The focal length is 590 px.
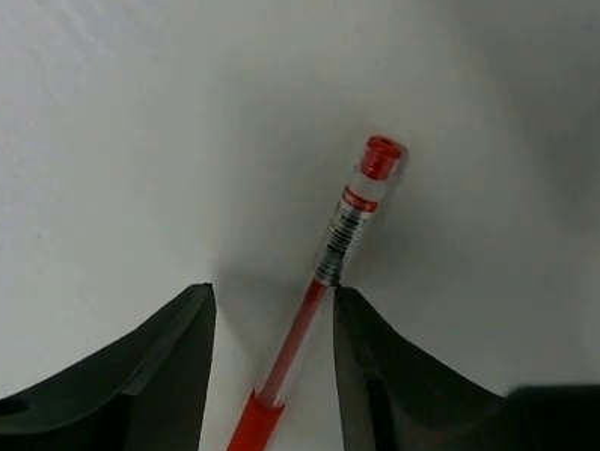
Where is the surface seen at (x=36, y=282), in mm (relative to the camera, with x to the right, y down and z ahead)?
(-72, 16, 160)

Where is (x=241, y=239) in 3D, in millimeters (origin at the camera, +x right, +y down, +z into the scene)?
(-15, 3, 148)

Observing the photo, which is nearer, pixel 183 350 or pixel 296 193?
pixel 183 350

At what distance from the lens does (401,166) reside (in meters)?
0.135

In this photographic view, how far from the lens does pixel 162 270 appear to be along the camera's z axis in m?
0.155

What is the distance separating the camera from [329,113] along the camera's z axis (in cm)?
13.1

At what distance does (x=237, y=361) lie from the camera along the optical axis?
16.8cm

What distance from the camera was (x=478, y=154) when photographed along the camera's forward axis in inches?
5.22

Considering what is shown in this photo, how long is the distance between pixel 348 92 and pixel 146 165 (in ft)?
0.166

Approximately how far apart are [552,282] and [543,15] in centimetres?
6.5

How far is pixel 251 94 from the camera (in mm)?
130

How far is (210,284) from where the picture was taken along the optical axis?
0.496ft

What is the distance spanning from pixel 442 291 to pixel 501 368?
3.1 cm

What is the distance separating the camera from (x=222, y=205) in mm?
144

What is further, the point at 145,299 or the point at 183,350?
the point at 145,299

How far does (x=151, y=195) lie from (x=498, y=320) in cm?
9.4

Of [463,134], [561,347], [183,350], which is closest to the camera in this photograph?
[183,350]

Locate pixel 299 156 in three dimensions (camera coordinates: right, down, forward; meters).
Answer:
(0.000, -0.016, 0.136)

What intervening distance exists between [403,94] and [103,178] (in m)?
0.074

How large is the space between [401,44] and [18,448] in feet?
0.340

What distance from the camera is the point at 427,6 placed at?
0.390 feet

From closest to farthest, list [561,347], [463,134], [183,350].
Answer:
[183,350] → [463,134] → [561,347]

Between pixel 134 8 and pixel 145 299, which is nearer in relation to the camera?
pixel 134 8
